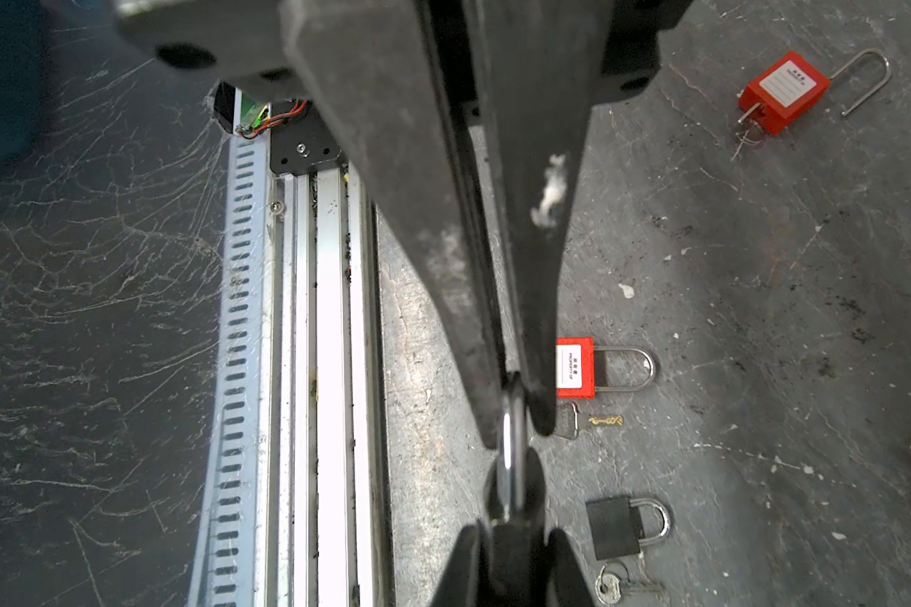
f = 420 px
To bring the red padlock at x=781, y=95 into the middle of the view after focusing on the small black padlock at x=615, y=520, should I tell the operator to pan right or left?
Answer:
Right.
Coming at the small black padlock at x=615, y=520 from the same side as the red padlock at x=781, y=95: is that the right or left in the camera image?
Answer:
Right.
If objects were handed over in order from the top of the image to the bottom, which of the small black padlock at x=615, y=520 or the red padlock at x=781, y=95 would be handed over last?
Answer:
The small black padlock.
